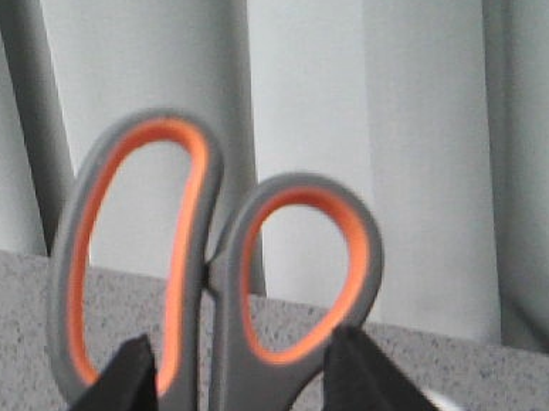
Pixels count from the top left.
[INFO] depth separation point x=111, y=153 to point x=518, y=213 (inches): 8
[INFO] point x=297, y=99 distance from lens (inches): 14
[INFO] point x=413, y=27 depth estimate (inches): 12
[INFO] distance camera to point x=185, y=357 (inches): 6
